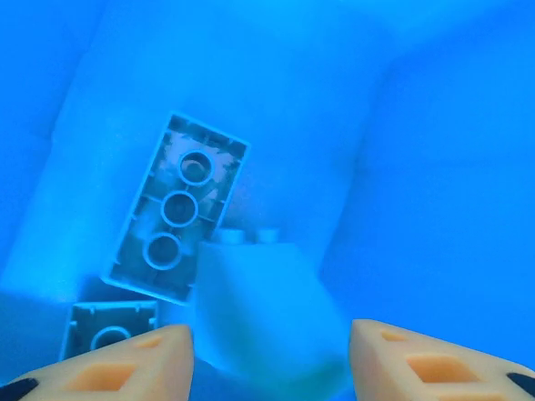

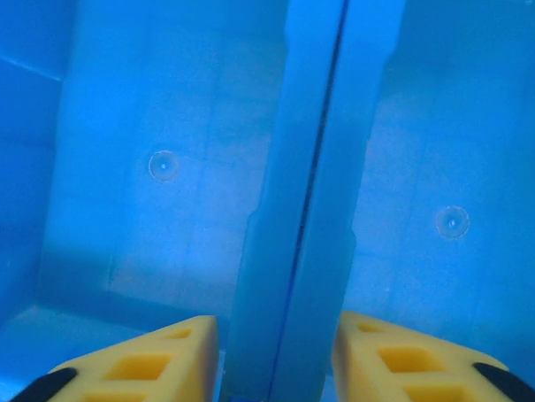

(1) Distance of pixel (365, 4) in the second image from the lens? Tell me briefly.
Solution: The depth is 2.8 inches.
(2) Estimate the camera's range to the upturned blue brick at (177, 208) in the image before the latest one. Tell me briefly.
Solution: It's roughly 5.5 inches from the lens.
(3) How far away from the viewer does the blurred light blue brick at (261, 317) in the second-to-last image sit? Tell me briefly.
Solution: Roughly 3.8 inches from the viewpoint.
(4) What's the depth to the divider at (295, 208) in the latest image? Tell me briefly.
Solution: Roughly 3.0 inches from the viewpoint.
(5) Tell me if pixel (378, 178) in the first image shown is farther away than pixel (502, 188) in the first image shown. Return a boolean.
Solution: True
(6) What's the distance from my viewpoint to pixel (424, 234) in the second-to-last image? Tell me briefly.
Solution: Close to 4.9 inches.
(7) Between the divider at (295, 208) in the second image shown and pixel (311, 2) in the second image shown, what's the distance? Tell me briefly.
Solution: About 1.7 inches.
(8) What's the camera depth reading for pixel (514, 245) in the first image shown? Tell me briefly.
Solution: It's 3.7 inches away.
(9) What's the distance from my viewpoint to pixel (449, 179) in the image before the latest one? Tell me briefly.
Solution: Roughly 4.8 inches.
